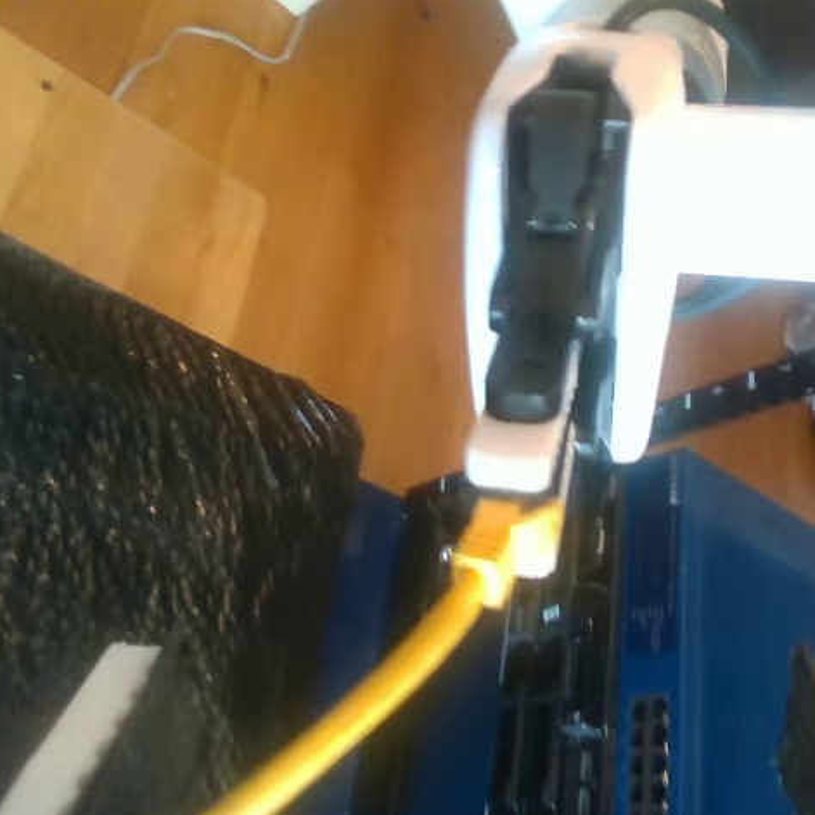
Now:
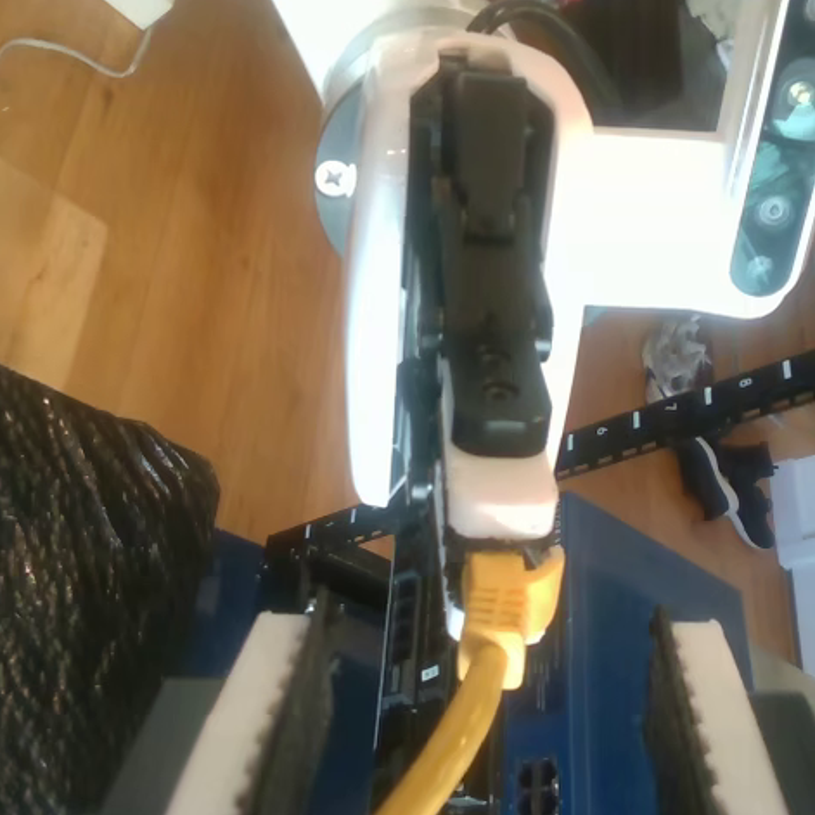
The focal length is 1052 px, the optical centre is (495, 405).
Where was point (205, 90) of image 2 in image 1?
[354, 73]
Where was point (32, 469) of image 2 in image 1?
[203, 414]
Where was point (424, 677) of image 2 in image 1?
[546, 617]
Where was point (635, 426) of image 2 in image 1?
[751, 386]
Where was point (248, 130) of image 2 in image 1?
[394, 111]
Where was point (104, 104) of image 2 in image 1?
[261, 88]
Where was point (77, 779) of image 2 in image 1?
[237, 690]
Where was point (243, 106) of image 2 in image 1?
[390, 88]
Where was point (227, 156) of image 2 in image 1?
[374, 136]
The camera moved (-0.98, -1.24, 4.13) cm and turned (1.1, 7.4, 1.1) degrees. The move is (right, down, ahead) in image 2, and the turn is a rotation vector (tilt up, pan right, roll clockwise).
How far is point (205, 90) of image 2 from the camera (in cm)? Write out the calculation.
In image 1: (354, 73)
Lens distortion: small
With the camera's turn undone = (354, 73) rotated by (-1.1, -7.4, -1.1) degrees = (207, 91)
Parallax in x = 207 - 205 = 2 px, too small to triangulate
Depth ≈ 208.7 cm
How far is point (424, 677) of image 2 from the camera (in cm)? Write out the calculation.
In image 1: (546, 617)
Lens distortion: small
With the camera's turn undone = (546, 617) rotated by (-1.1, -7.4, -1.1) degrees = (414, 639)
Parallax in y = 639 - 677 = -38 px
Pixels from centre = 639 - 405 = 234 px
Depth = (focal length · move down - pixels from centre · move ahead) / parallax = (1052 · (-1.24) - 234 · 4.13) / (-38) = (-1304.48 - 966.42) / (-38) = -2270.9 / (-38) = 59.8 cm
